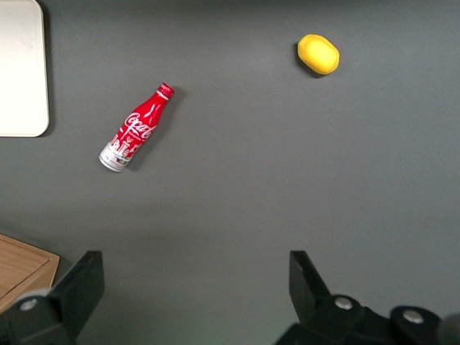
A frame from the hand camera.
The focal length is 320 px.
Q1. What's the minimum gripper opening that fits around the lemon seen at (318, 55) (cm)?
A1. Looks like 5.9 cm.

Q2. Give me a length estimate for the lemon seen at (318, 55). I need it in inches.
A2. Somewhere around 3.4 in.

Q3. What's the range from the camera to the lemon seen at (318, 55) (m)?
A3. It's 0.559 m away.

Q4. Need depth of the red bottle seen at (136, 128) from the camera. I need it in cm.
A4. That's 57.8 cm.

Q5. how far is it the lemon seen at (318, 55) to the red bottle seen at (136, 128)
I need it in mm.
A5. The distance is about 351 mm.

